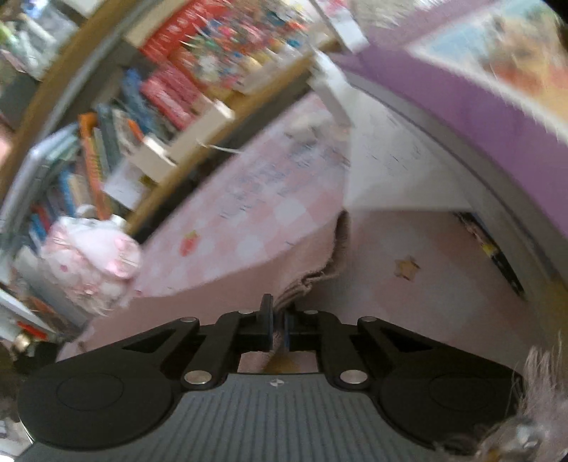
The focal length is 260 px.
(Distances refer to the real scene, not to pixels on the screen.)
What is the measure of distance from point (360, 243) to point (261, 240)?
0.099 m

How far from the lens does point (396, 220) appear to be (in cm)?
17.1

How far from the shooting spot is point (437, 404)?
0.040 m

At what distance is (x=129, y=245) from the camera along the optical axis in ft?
1.287

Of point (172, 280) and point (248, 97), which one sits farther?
point (248, 97)

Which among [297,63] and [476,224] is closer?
[476,224]

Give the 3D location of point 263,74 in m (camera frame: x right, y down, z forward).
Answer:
(-0.018, -0.264, 0.377)

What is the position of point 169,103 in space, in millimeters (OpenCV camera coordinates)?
(-176, -224, 381)

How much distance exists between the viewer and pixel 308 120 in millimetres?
274

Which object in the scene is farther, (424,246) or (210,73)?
(210,73)

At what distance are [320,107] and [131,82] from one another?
0.320 metres

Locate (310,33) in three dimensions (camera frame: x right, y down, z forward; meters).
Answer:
(0.061, -0.340, 0.348)

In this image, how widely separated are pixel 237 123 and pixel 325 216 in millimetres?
250

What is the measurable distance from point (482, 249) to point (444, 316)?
47mm

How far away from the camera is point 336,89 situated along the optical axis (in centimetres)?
18.4

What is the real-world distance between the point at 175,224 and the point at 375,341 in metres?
0.377

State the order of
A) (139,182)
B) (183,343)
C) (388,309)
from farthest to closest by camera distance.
1. (139,182)
2. (388,309)
3. (183,343)

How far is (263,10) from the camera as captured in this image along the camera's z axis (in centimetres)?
29.8

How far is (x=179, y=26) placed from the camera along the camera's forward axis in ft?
1.027

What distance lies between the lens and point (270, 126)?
0.371m

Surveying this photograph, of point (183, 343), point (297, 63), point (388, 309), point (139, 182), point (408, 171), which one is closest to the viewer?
point (183, 343)

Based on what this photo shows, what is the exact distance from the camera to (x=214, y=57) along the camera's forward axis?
1.091 ft

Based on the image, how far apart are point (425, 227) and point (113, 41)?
52.8cm
